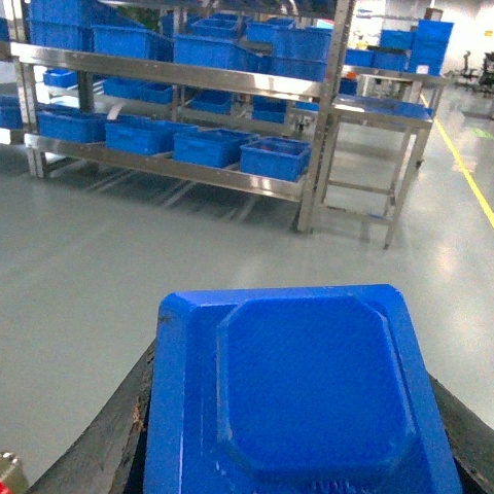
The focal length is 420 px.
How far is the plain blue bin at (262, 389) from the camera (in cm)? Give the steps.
Actual size ≈ 4.7 cm
Edge pixels: (151, 389), (431, 389)
Size in the image = 431 - 151 = 280 px
Depth = focal length × actual size / size in the image = 420 × 4.7 / 280 = 7.0 cm
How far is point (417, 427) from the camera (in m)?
0.064
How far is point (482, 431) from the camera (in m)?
0.070
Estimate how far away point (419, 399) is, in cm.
6.8
